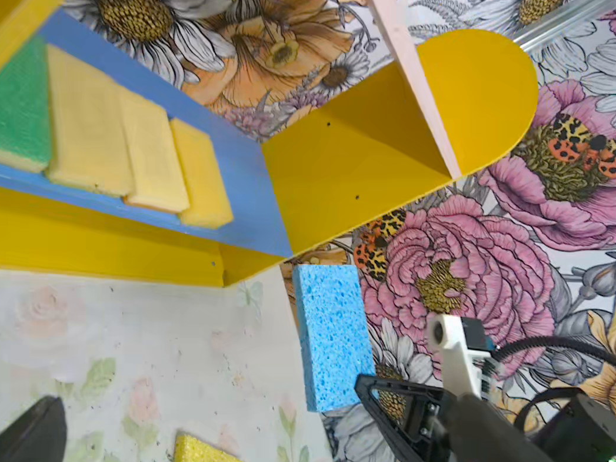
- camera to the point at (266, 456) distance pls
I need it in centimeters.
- The point at (266, 456) sits about 62.7 cm away.
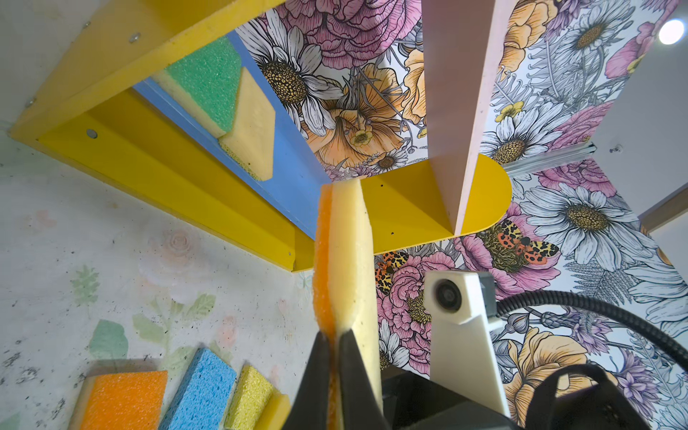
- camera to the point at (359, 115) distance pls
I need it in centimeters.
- The point at (359, 115) sits about 62.7 cm away.
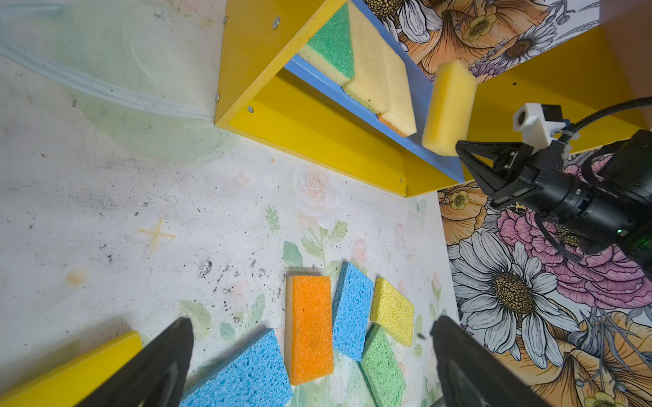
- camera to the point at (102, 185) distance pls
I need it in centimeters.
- The point at (102, 185) sits about 21.3 cm away.
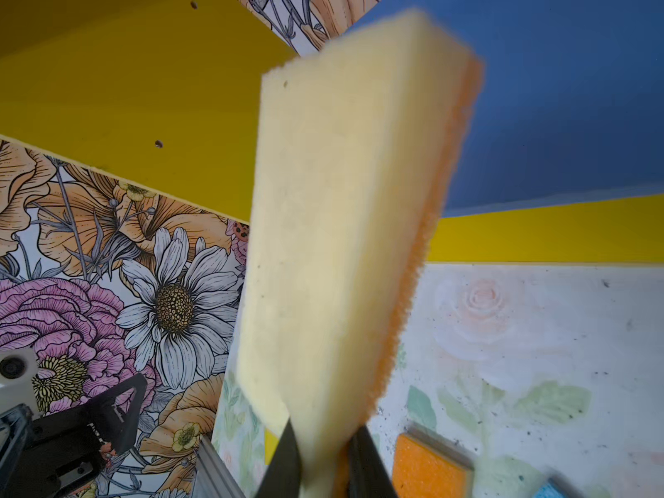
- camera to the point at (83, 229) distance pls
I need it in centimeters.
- The point at (83, 229) sits about 51.1 cm away.
